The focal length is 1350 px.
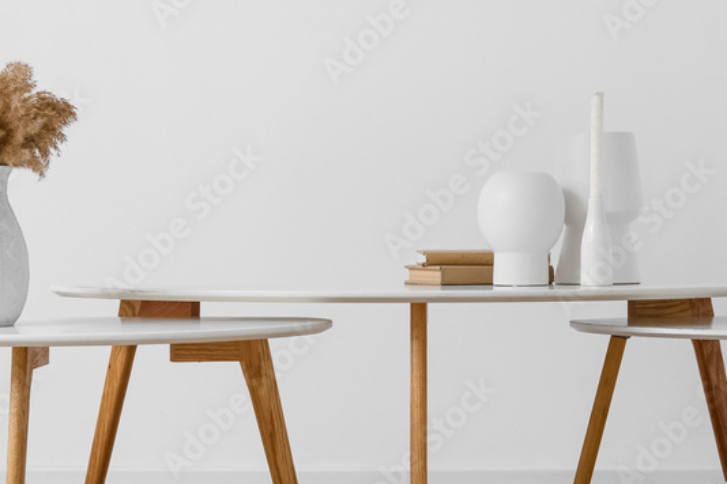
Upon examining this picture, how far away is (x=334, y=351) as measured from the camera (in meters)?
3.39

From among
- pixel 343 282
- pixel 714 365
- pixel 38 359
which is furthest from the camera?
pixel 343 282

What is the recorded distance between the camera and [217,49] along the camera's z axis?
3.37 metres

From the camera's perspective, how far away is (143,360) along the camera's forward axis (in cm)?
337

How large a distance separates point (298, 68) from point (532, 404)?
1.03 metres

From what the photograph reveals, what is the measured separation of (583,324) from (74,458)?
1.44 metres

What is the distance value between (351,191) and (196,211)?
39 centimetres

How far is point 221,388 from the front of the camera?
134 inches

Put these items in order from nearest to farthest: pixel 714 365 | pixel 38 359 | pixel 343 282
pixel 38 359
pixel 714 365
pixel 343 282

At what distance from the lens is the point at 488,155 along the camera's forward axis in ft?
11.1

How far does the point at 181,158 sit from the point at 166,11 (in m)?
0.37

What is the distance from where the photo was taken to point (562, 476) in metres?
3.38

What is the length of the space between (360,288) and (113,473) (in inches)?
48.1

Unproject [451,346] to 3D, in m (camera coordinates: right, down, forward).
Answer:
(0.22, 0.26, 3.40)

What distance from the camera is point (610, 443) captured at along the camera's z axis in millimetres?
3417

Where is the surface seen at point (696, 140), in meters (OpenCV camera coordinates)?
(0.83, -0.25, 3.41)

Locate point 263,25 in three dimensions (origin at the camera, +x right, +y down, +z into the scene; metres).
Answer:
(-0.25, -0.55, 3.38)

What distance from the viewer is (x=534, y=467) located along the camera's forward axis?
11.2ft

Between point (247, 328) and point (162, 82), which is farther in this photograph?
point (162, 82)

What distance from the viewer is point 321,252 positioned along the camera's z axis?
133 inches

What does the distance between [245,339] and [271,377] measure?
17 centimetres

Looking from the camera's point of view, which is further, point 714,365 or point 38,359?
point 714,365
